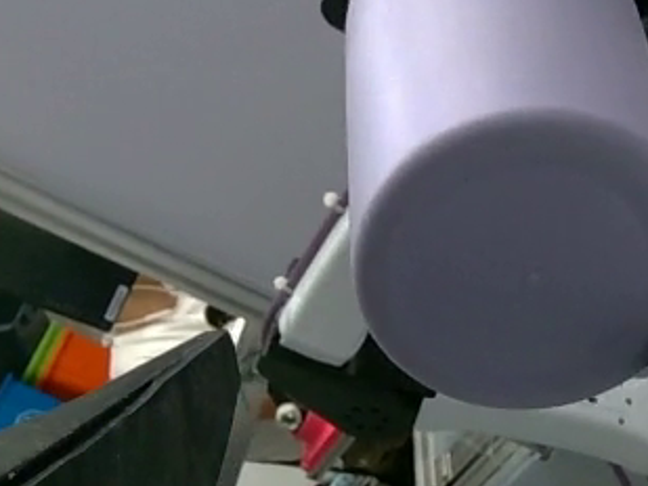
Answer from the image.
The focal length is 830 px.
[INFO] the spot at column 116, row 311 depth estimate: 99.3 centimetres
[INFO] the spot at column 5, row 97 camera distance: 82.6 centimetres
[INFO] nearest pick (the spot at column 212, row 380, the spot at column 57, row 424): the spot at column 57, row 424
